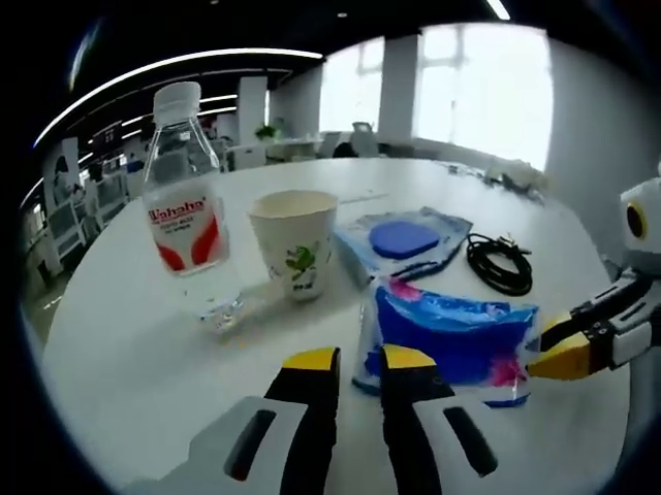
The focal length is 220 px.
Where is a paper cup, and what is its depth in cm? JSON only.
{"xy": [292, 222], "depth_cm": 13.7}
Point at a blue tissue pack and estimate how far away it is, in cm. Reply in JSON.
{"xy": [480, 342], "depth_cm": 12.8}
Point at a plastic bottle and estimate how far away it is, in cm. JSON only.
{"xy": [182, 201], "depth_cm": 9.0}
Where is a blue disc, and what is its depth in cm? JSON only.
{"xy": [394, 239], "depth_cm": 26.6}
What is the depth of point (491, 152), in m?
1.83
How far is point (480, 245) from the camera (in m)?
0.27
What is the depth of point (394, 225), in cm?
30.1
